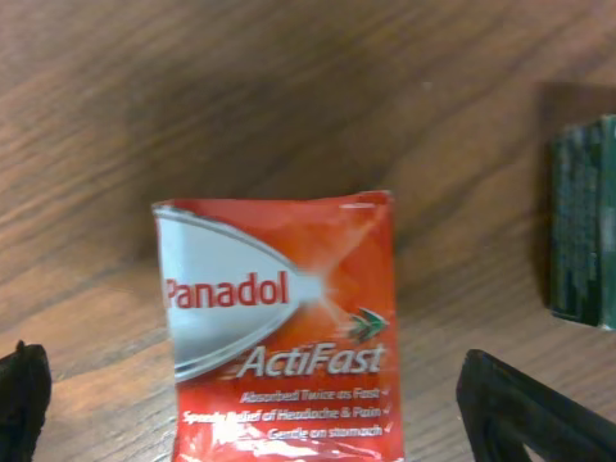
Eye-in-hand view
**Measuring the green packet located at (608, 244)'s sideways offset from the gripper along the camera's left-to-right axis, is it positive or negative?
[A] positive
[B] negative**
[A]

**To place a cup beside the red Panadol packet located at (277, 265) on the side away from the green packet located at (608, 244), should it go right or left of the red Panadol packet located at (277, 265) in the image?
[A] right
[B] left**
[B]

